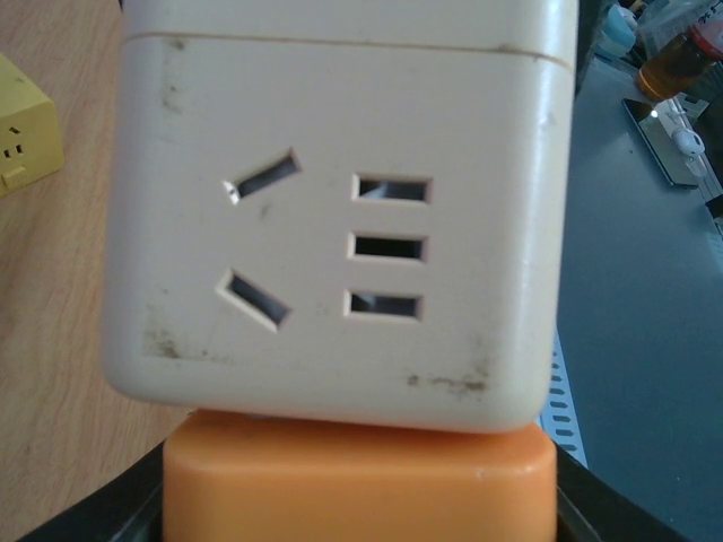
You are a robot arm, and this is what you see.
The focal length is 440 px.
[request] Between pixel column 32, row 472 and pixel column 659, row 264, how much farther out is the latter? A rough figure will do.
[reply] About 323 mm further away.
[request] Find out if pixel column 119, row 451 is farther than 300 mm from the camera
Yes or no?
[reply] No.
[request] How far off is pixel column 16, row 221 from pixel column 32, row 472? A rough figure will do.
[reply] Around 137 mm, point to point.
